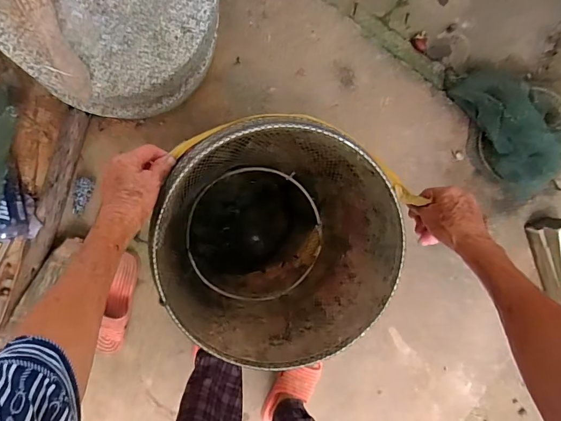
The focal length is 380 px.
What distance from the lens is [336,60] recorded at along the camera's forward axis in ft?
2.547

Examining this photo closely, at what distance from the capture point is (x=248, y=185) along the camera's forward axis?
0.666m

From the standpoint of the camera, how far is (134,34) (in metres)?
0.510

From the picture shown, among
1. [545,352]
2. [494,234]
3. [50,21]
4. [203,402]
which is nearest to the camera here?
[545,352]

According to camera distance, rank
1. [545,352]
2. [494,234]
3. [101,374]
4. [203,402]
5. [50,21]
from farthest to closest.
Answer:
[494,234]
[101,374]
[203,402]
[50,21]
[545,352]

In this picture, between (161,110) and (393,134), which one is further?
(393,134)

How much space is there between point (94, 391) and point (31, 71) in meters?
0.657

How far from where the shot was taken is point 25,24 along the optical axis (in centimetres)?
48.4

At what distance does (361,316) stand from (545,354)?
21.1 centimetres

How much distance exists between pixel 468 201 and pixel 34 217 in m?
0.734

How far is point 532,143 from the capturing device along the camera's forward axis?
0.765 meters

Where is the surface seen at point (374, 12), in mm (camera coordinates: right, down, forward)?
(193, -411, 815)

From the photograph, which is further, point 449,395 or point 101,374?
point 449,395

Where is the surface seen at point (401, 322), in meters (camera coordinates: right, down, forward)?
(0.271, 0.254, 0.892)

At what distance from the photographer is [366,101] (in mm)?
800

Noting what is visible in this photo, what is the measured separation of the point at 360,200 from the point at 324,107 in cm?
28.4

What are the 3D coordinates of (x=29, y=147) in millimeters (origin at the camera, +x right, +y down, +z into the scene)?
(-486, -121, 700)

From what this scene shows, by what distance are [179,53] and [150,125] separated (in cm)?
24.6

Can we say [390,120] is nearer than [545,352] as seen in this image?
No

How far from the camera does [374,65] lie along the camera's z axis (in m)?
0.787

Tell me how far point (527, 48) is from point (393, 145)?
1.252 feet

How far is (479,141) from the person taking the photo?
2.724 ft

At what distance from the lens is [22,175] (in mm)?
706
